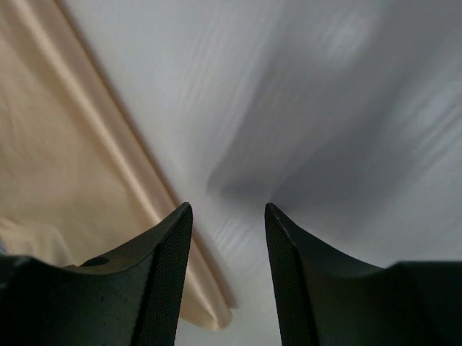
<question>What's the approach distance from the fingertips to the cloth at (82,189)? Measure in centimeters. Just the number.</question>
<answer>5</answer>
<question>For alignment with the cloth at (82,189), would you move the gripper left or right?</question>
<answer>left</answer>
